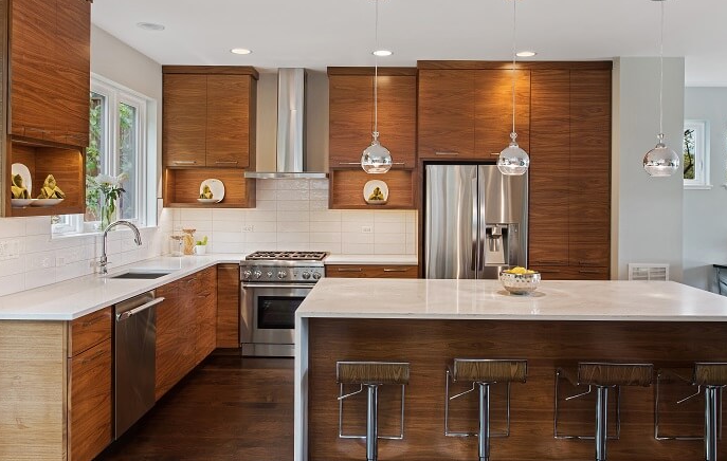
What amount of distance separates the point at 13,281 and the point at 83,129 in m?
0.94

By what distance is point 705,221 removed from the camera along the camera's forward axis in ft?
21.8

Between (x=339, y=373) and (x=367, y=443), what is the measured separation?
45 centimetres

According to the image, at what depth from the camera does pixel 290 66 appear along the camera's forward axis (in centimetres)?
583

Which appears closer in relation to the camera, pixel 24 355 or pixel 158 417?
pixel 24 355

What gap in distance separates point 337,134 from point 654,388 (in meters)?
3.58

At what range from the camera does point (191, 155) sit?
19.5 feet

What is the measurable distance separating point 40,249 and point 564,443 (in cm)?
323

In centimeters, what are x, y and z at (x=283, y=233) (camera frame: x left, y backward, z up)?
(80, -633, -3)

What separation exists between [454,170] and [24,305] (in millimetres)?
3487

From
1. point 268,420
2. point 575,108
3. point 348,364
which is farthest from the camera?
point 575,108

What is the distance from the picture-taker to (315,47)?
5.12 metres

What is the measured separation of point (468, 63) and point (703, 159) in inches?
123

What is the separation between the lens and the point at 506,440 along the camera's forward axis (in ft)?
11.1

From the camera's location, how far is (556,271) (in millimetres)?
5455

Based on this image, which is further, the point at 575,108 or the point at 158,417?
the point at 575,108

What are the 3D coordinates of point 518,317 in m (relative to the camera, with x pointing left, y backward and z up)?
(-0.73, -2.94, -0.41)

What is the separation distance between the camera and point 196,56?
217 inches

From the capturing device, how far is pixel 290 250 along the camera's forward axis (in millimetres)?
6299

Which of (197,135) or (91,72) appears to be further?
(197,135)

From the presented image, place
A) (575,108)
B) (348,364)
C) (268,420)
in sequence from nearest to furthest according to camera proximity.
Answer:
1. (348,364)
2. (268,420)
3. (575,108)

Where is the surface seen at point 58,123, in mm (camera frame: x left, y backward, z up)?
(1643, -3476, 580)

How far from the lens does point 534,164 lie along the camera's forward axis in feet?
18.0
